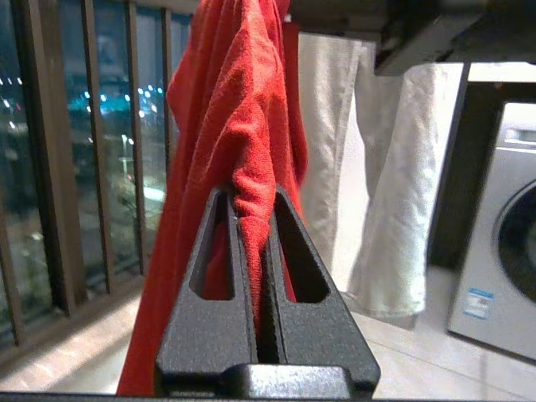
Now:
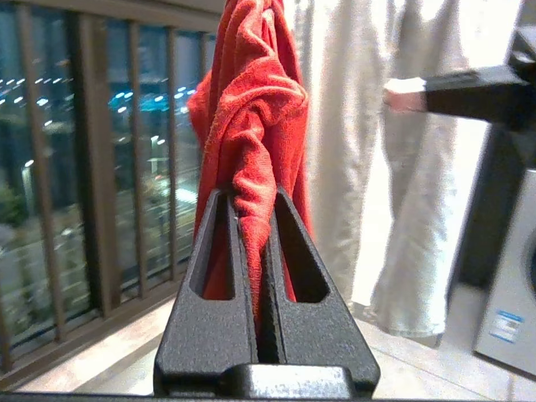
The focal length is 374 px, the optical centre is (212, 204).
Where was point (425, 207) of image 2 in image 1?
[403, 180]
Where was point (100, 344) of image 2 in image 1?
[64, 345]
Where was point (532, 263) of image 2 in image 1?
[500, 241]
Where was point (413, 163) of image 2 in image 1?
[387, 137]
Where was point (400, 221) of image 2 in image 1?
[377, 197]
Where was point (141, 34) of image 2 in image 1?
[98, 10]
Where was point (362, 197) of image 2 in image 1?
[337, 174]
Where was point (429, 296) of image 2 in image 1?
[409, 273]
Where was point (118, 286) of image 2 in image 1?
[83, 284]
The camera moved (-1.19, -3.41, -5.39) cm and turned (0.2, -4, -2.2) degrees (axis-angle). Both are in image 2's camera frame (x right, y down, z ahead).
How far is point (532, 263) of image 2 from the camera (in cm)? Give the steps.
In image 1: (500, 241)
Lens distortion: too large to triangulate
Depth by eye ≈ 118.0 cm
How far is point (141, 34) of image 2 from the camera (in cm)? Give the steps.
In image 1: (98, 10)
Lens distortion: small
With the camera's turn undone = (98, 10) rotated by (-0.2, 4, 2.2) degrees = (133, 11)
Disparity in y = 11 - 34 = -23 px
Pixels from centre = 11 - 204 = -193 px
Depth = (focal length * move down - pixels from centre * move ahead) / disparity = (374 * (-3.41) - (-193) * (-5.39)) / (-23) = (-1275.34 - 1040.27) / (-23) = -2315.61 / (-23) = 100.7 cm
